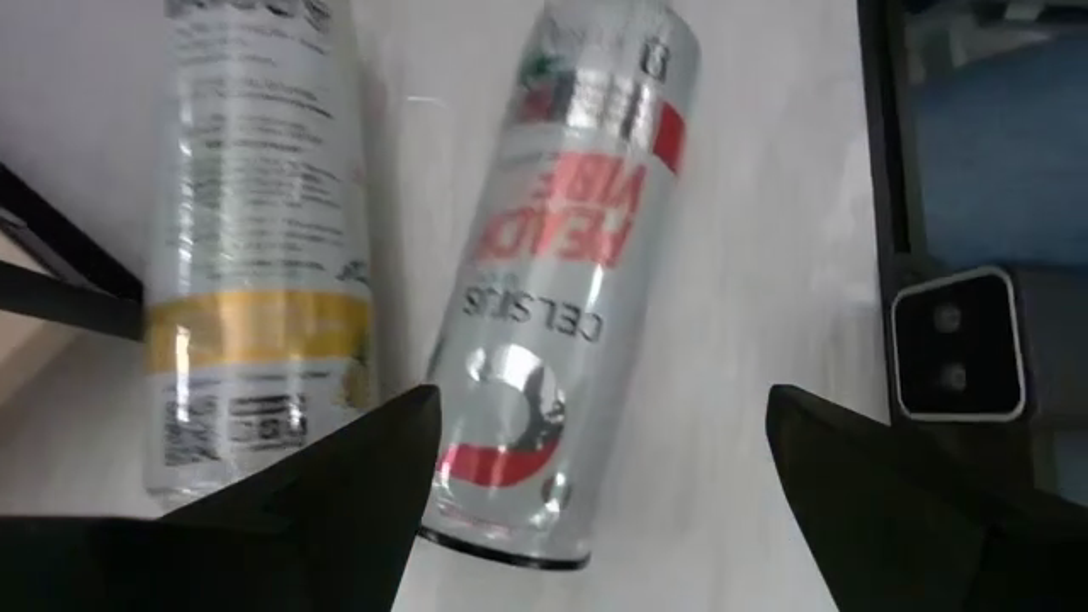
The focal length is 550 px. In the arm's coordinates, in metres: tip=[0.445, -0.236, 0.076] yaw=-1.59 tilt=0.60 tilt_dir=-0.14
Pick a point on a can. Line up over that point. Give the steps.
Can: at (262, 374)
Going straight down, the gripper lands at: (561, 425)
Gap right in the image ≈ -0.076 m
Gap up in the image ≈ 0.009 m
Image right, in the arm's axes = (cos(yaw), sin(yaw)) = (cos(-1.59), sin(-1.59)) = (-0.019, -1.000)
Image up, in the arm's axes = (-sin(yaw), cos(yaw)) = (1.000, -0.019)
Move = gap right · image right + gap up · image up = -0.076 · (-0.019, -1.000) + 0.009 · (1.000, -0.019) = (0.010, 0.076) m
Target = tip + move = (0.445, -0.236) + (0.010, 0.076) = (0.455, -0.160) m
Distance to move = √(0.010² + 0.076²) = 0.077 m
Lined up before the move (within 0.02 m)? 0.077 ≥ 0.02, so no
